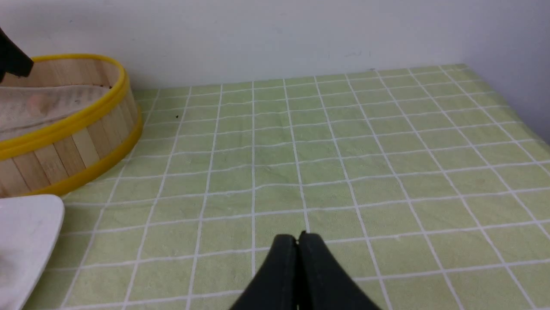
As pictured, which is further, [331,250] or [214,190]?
[214,190]

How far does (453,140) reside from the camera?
0.419 meters

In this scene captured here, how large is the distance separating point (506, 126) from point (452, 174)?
0.378 feet

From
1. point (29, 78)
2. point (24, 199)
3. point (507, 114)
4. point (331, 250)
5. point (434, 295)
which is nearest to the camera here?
point (434, 295)

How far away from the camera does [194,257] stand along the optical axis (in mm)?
318

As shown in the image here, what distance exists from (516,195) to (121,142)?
40.2cm

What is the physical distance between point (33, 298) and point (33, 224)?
78 millimetres

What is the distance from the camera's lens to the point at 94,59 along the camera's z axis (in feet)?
1.763

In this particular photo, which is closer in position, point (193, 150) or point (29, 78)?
point (193, 150)

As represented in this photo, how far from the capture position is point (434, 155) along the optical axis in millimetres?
398

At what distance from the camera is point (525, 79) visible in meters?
0.609

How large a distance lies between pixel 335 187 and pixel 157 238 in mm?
167

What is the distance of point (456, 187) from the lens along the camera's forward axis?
356 millimetres

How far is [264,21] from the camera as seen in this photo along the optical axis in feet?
1.822

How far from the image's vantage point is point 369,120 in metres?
0.469

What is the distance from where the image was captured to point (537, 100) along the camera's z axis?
0.629 metres

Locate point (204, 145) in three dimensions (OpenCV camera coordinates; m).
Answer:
(-0.082, -0.011, 0.459)

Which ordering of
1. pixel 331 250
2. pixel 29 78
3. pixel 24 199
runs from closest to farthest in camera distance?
pixel 331 250 → pixel 24 199 → pixel 29 78

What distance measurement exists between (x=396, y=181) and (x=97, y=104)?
309 millimetres

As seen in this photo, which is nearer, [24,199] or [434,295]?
[434,295]

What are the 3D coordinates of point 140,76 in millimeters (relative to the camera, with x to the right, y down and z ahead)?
(-203, -118, 602)

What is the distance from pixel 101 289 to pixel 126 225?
0.222 ft

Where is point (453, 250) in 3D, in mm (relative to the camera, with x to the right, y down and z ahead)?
(137, 73, 297)
